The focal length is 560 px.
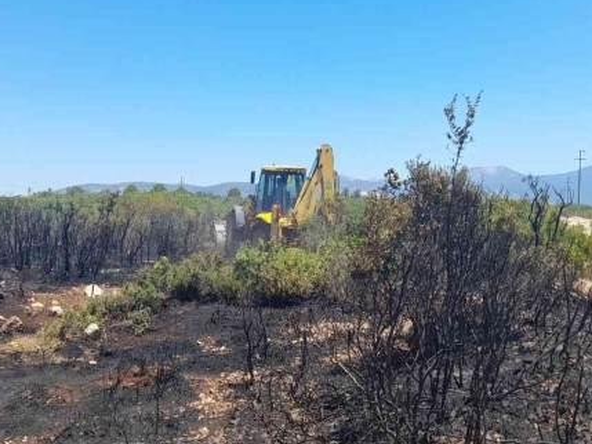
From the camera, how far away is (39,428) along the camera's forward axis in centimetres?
532

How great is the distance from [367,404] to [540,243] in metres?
6.62

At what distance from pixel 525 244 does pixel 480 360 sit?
200 inches

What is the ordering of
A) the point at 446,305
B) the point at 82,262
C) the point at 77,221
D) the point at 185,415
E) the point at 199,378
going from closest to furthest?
the point at 446,305 < the point at 185,415 < the point at 199,378 < the point at 82,262 < the point at 77,221

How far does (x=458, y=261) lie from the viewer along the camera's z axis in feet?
16.5

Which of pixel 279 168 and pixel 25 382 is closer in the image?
pixel 25 382

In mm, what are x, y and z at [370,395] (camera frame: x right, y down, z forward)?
(493, 1144, 3668)

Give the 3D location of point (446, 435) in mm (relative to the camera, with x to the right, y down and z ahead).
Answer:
(1136, 1609, 4177)

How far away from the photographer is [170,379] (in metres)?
6.40

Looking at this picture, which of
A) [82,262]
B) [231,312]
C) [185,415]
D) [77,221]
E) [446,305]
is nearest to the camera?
[446,305]

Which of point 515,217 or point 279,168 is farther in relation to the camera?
point 279,168

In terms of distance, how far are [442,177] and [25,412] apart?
8221 millimetres

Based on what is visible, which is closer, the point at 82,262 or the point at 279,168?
the point at 82,262

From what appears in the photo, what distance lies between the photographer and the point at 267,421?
513 centimetres

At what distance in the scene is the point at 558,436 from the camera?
4.27 meters

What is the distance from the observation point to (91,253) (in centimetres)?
1314

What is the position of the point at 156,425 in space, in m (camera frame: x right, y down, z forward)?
(-1.28, 1.87, 5.14)

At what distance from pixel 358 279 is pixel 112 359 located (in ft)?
11.8

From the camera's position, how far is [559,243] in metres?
9.07

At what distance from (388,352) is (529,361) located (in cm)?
320

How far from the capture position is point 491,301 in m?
4.29

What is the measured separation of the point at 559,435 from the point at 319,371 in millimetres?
2726

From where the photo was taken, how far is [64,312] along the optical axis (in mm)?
9561
